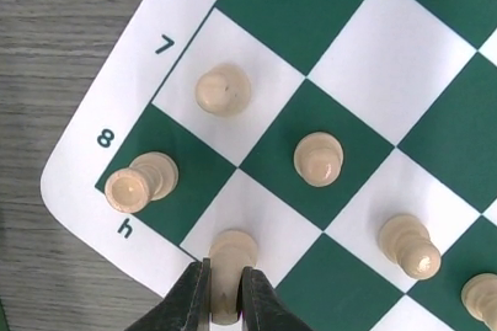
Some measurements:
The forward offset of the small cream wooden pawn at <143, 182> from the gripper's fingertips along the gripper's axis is 1.5 cm.
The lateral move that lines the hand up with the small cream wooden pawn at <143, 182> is 2.3 cm to the left.
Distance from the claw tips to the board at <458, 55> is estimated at 9.9 cm.
